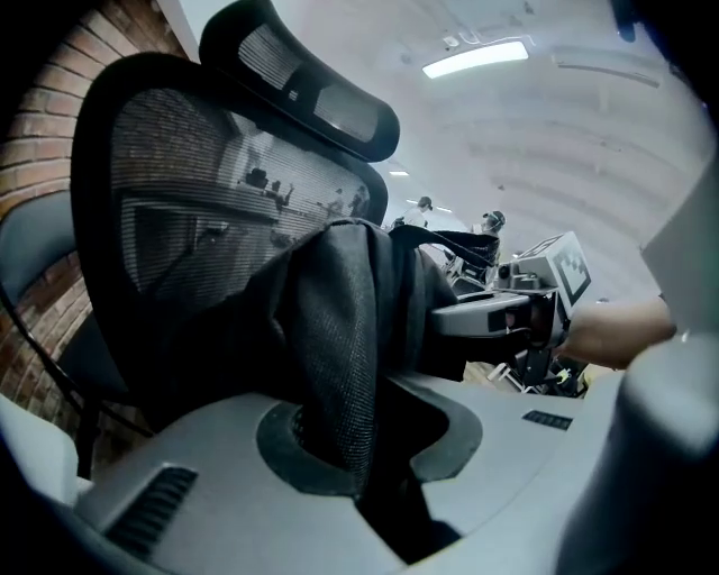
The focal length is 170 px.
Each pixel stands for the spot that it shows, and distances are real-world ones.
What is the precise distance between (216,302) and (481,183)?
14.715 ft

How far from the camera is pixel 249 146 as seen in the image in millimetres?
152

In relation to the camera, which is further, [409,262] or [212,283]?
[212,283]

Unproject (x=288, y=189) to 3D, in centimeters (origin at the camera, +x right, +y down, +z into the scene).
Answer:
(-10.6, -14.4, 22.1)

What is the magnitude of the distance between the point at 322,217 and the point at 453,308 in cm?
25.8

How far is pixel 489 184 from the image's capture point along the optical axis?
282.6cm

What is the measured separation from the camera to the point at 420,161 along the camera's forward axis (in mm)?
2780

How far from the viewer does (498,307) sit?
0.117 meters

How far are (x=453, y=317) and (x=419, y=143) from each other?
3.717 metres

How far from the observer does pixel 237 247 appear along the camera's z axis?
192 mm

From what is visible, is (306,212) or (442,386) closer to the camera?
(442,386)

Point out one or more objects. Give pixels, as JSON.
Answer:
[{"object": "backrest", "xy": [191, 237]}, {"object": "bag", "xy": [337, 337]}]

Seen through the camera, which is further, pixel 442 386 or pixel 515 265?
pixel 515 265

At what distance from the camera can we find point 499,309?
0.117m

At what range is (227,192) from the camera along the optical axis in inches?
6.16

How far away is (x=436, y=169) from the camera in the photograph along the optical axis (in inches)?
112.93

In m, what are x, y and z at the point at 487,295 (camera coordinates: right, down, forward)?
(0.148, 0.012, 0.171)

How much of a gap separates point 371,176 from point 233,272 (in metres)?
0.336
